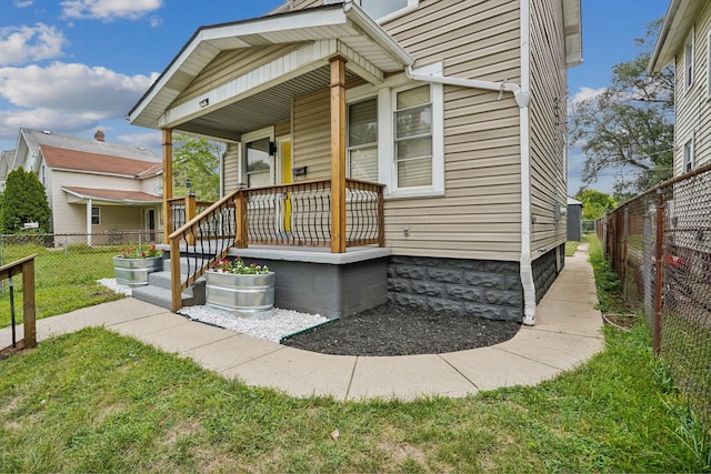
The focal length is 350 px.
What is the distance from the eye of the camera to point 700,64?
25.6 feet

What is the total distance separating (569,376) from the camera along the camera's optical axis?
2629mm

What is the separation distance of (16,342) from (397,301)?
4274 millimetres

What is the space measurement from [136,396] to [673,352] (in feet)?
12.9

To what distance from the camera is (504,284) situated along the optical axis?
4.26 metres

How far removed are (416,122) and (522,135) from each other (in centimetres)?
148

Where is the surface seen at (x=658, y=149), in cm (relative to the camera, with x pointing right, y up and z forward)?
(1686, 489, 1941)

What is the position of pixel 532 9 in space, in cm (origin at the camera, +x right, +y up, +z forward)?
(219, 281, 430)

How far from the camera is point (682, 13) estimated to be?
25.6ft

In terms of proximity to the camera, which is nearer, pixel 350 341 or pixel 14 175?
pixel 350 341

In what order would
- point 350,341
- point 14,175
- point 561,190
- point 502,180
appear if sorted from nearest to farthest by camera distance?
1. point 350,341
2. point 502,180
3. point 561,190
4. point 14,175

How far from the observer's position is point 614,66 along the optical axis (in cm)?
2017

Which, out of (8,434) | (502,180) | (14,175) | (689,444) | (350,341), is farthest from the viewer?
(14,175)

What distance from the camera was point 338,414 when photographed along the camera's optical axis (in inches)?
86.3

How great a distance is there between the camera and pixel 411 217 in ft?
16.1

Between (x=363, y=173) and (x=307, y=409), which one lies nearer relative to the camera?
(x=307, y=409)

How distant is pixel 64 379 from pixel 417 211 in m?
4.07

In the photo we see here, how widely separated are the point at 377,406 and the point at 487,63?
4.13 metres

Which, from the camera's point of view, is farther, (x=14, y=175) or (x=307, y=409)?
(x=14, y=175)

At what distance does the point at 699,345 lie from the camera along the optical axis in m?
2.38

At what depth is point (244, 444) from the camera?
1917mm

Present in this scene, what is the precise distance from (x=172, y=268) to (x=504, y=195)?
4.29 m

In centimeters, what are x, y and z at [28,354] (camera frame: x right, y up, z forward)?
(-309, -111, 329)
